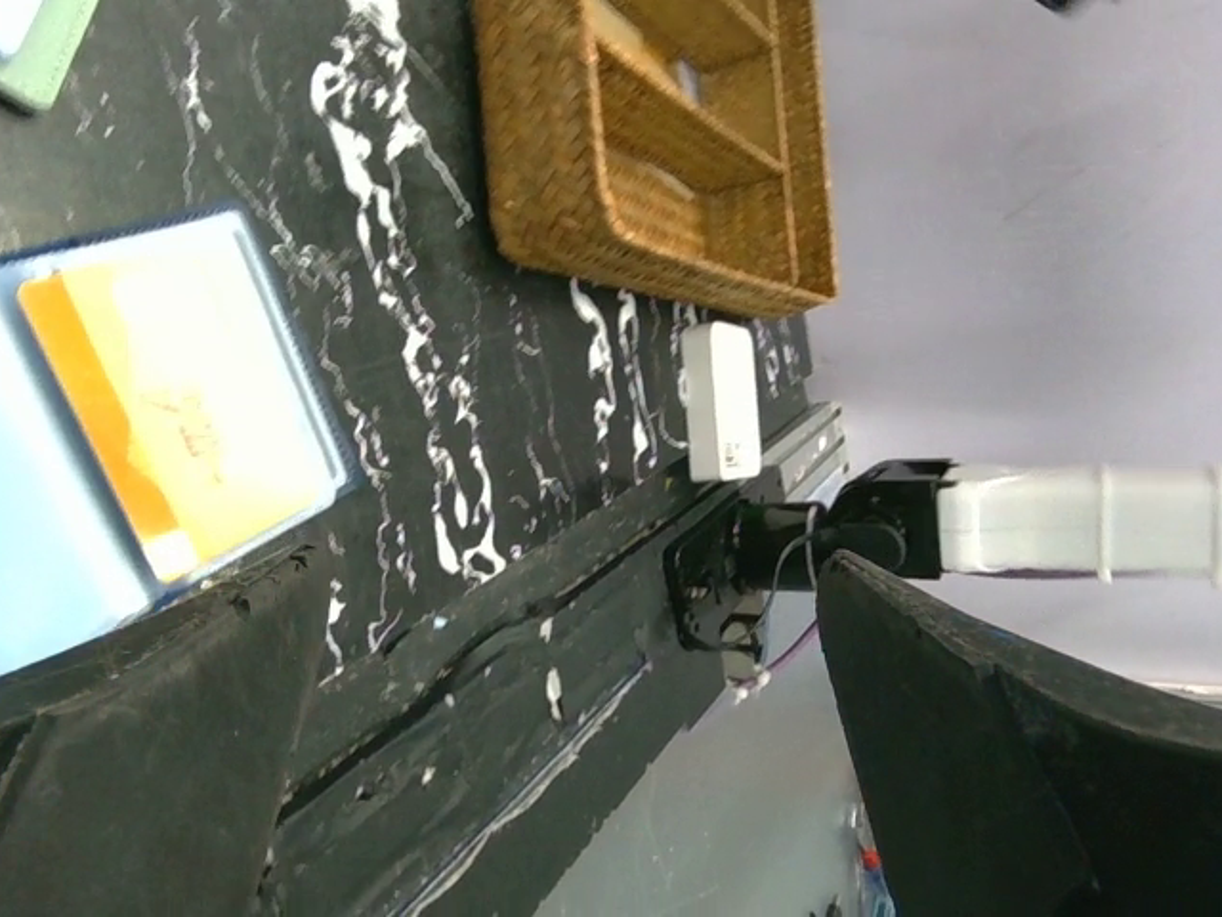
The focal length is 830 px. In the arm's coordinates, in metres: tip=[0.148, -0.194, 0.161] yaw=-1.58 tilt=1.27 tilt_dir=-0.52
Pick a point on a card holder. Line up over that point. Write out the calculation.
Card holder: pixel (21, 77)
Spot straight below the gripper: (145, 560)
Error right in the image ≈ -0.036 m
Error up in the image ≈ 0.124 m
Image right, in the arm's axes = (cos(yaw), sin(yaw)) = (cos(-1.58), sin(-1.58)) = (-0.009, -1.000)
Image up, in the arm's axes = (-sin(yaw), cos(yaw)) = (1.000, -0.009)
Move = error right * image right + error up * image up = -0.036 * (-0.009, -1.000) + 0.124 * (1.000, -0.009) = (0.124, 0.035) m
New position = tip + move = (0.148, -0.194) + (0.124, 0.035) = (0.272, -0.159) m
Length of the move = sqrt(0.124^2 + 0.035^2) = 0.129 m
Lined up to begin with (within 0.02 m)? 0.129 >= 0.02, so no
